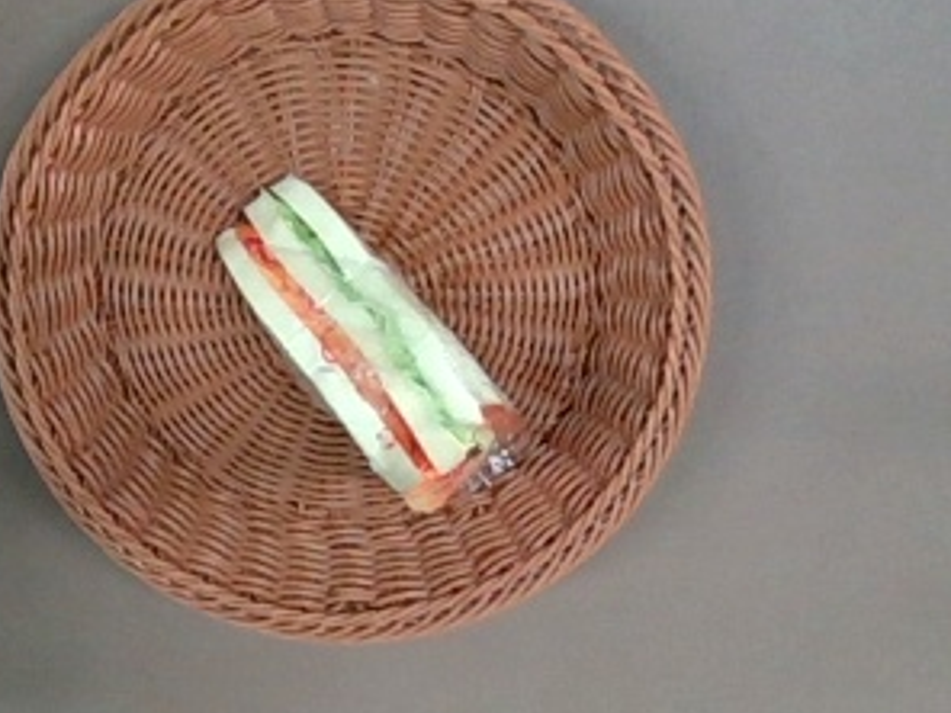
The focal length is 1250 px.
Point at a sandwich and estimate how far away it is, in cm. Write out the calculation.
Location: (364, 338)
Endpoints: (312, 387), (421, 302)
Size in pixels = √((421 - 312)² + (387 - 302)²) = 138 px
Physical size ≈ 5.3 cm
Depth = focal length × physical size / size in pixels = 1250 × 5.3 / 138 = 48.0 cm
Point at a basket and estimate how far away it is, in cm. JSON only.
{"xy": [120, 120], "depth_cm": 50.8}
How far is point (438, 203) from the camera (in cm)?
52.4
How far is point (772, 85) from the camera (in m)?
0.52
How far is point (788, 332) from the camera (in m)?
0.56
